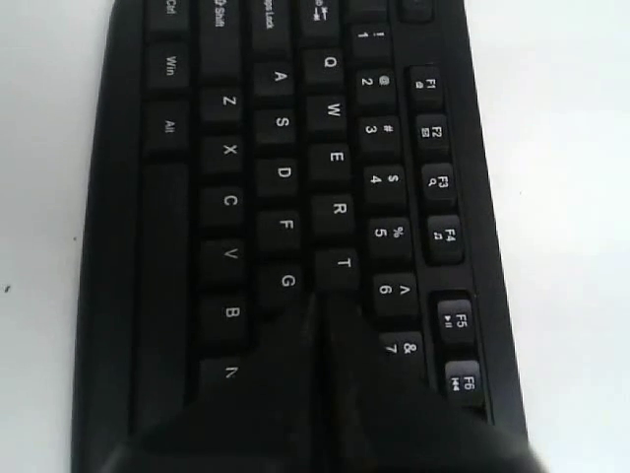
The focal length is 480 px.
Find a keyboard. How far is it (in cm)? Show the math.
Location: (289, 145)
Opposite edges: (84, 238), (491, 201)
Span in pixels = √((491 − 84)² + (238 − 201)²) = 409 px
Actual span ≈ 14.3 cm
Distance = focal length × actual span / span in pixels = 480 × 14.3 / 409 = 16.8 cm
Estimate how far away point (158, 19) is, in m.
0.185
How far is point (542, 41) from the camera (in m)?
0.210
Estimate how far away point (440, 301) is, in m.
0.160
